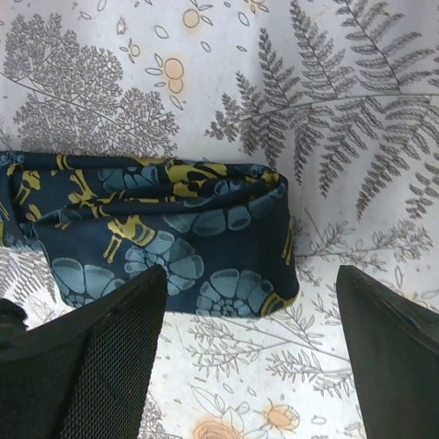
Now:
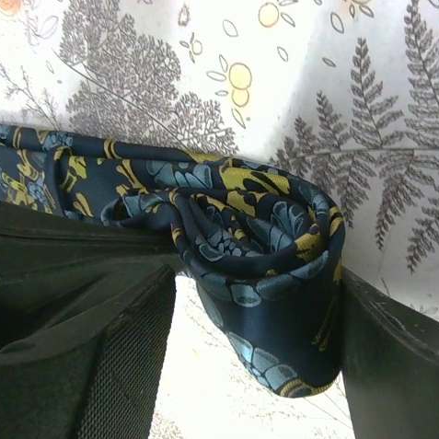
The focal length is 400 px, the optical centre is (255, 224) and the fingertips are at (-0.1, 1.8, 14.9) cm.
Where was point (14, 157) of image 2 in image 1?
out of view
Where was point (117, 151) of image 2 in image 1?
[69, 163]
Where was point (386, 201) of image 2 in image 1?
[298, 146]
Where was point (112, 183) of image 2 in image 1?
[65, 191]
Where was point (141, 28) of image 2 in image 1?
[83, 40]
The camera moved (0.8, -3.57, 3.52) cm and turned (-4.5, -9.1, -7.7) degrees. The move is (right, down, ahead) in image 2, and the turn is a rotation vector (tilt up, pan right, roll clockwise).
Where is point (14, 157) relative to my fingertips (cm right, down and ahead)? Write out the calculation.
In image 1: out of view, so can't triangulate
Depth by eye ≈ 25.1 cm
Right of the camera ≈ -15.3 cm
Down from the camera ≈ -4.2 cm
Offset = (right, down, depth) - fingertips = (-15.3, -4.2, 25.1) - (-0.1, 1.8, 14.9) = (-15.2, -6.0, 10.2) cm
Between the fingers? no
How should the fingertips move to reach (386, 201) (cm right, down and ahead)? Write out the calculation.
In image 1: (298, 146)
Lens distortion: small
Corrected for the turn = (298, 146) rotated by (4.5, 9.1, 7.7) degrees = (378, 121)
Shift in y = 121 - 201 = -80 px
Pixels from centre = 121 - 224 = -103 px
Depth = (focal length × move down - pixels from centre × move ahead) / shift = (400 × (-3.57) - (-103) × 3.52) / (-80) = (-1428 - (-362.56)) / (-80) = -1065.44 / (-80) = 13.3 cm
Right of the camera = (x - centre x) × depth / focal length = (386 - 255) × 13.3 / 400 = 4.4 cm
Down from the camera = (y - centre y) × depth / focal length = (201 - 224) × 13.3 / 400 = -0.8 cm
Offset = (right, down, depth) - fingertips = (4.4, -0.8, 13.3) - (-0.1, 1.8, 14.9) = (4.5, -2.6, -1.6) cm
Between the fingers? no
